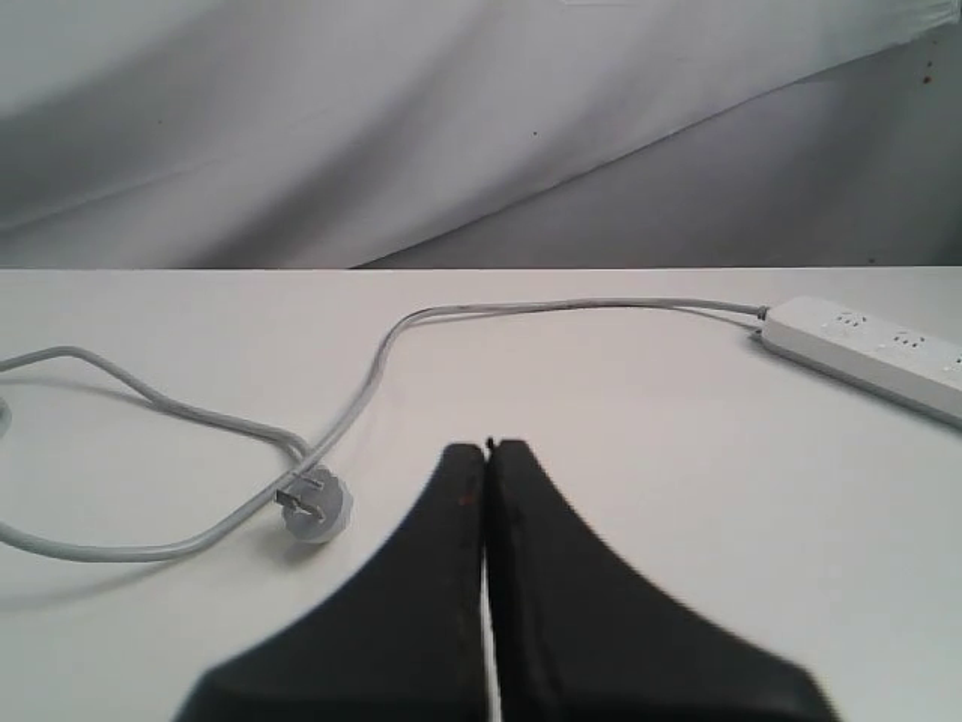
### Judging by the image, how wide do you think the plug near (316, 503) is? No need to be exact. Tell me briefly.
Measured across, the plug near (316, 503) comes to 3 cm.

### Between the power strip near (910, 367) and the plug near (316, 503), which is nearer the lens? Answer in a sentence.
Of the plug near (316, 503) and the power strip near (910, 367), nearest the camera position is the plug.

